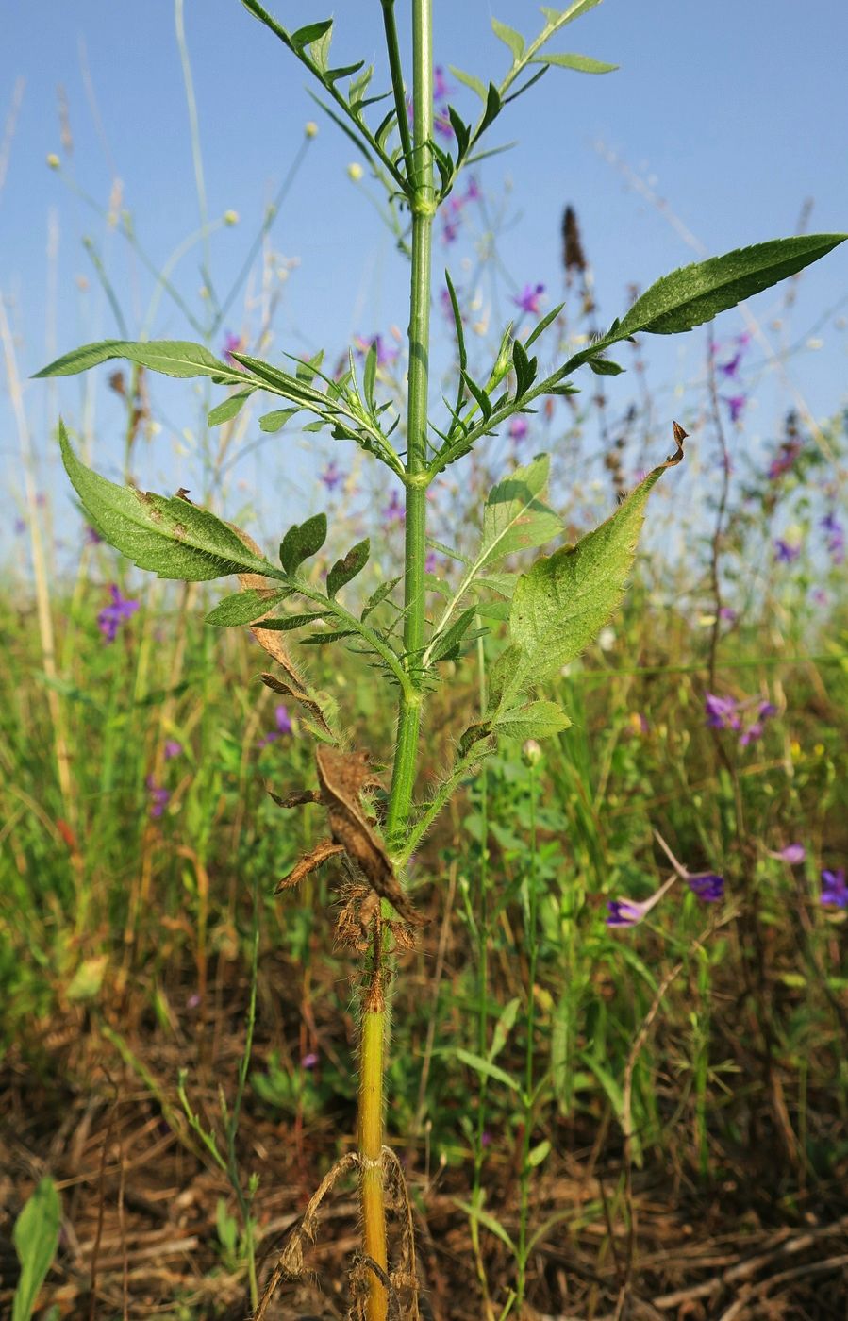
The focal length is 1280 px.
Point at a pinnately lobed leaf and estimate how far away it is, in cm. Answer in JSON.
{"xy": [576, 590], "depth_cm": 34.1}
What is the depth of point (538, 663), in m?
0.34
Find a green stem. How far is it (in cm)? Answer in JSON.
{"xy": [531, 1020], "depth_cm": 49.7}
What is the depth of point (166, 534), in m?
0.33
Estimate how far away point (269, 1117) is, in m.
0.66
